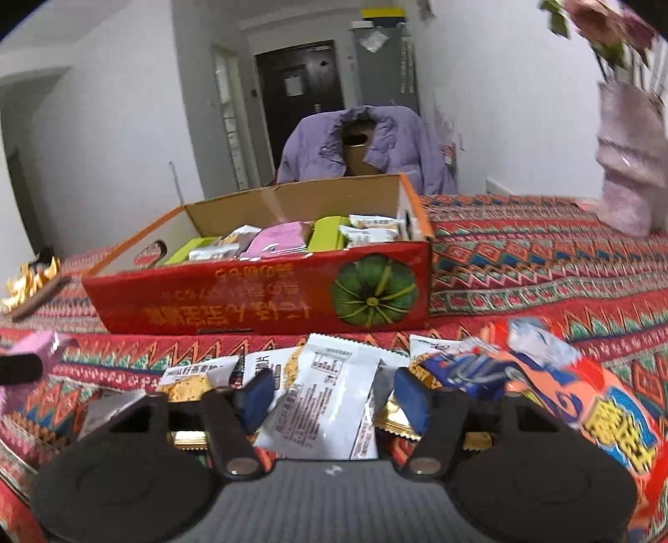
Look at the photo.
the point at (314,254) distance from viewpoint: 19.3 centimetres
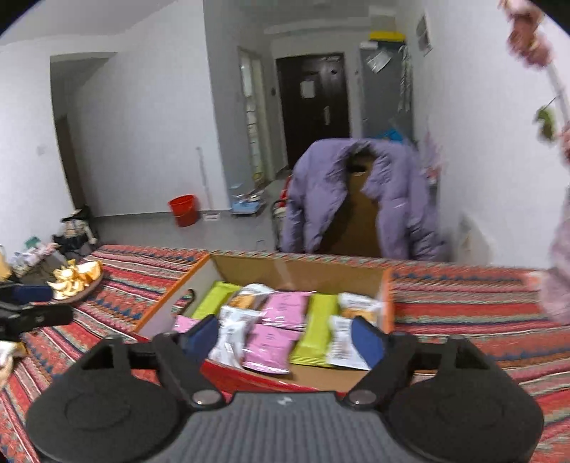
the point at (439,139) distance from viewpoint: 148.6 centimetres
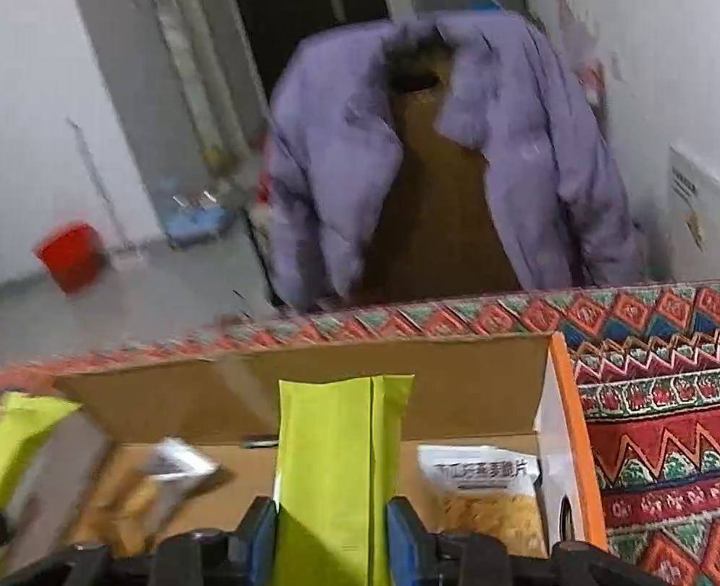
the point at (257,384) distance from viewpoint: 30.5 centimetres
